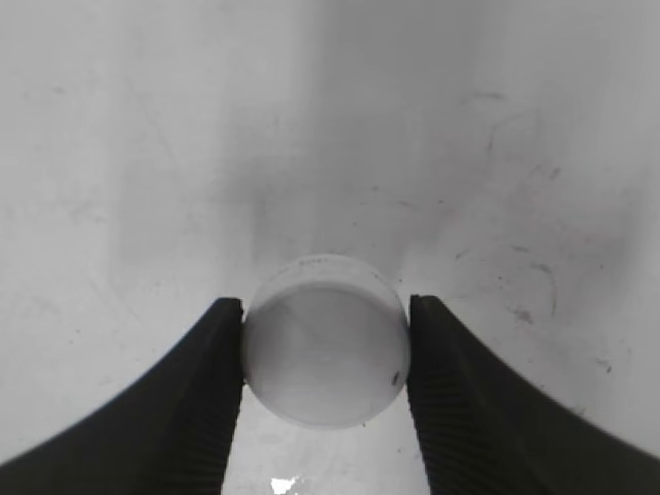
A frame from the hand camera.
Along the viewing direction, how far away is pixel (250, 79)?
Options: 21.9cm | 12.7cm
12.7cm

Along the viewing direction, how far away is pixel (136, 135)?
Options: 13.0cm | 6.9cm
13.0cm

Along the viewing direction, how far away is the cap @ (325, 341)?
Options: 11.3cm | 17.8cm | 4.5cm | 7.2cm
11.3cm

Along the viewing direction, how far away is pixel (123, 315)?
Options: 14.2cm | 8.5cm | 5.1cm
14.2cm

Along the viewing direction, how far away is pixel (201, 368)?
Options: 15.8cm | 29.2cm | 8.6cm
8.6cm

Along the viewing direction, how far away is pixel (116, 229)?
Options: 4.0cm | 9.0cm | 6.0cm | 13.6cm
13.6cm

